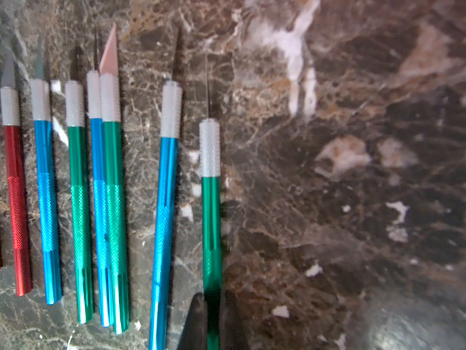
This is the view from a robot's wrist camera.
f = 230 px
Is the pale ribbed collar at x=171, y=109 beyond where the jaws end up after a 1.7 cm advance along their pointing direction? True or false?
true
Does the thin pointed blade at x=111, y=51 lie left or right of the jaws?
left
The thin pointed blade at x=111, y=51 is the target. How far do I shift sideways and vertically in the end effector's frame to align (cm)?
4.8 cm to the left / 8.6 cm up
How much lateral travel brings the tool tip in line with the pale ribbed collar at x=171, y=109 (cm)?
1.7 cm to the left
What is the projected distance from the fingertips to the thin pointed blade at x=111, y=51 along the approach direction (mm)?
around 59 mm
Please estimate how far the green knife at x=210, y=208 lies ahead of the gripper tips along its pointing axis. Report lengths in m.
around 0.015 m
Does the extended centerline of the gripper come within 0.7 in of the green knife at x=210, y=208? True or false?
false
